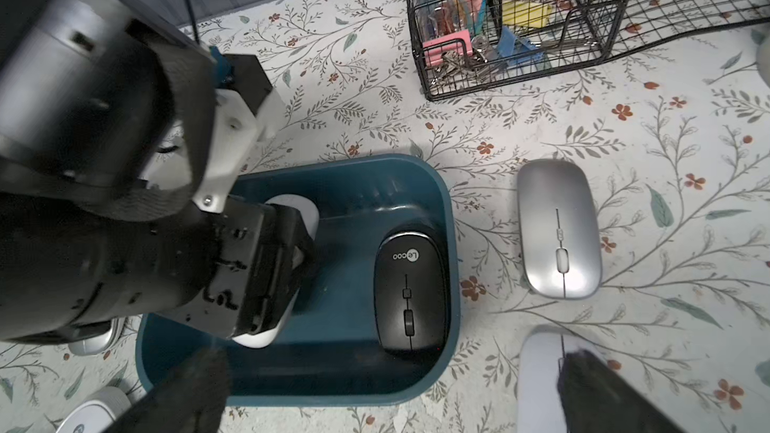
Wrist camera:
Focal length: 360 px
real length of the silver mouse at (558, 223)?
10.5 centimeters
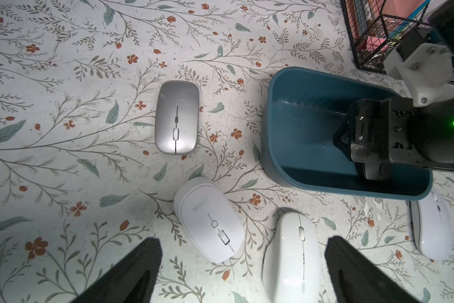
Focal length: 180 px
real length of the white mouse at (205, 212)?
9.7 centimeters
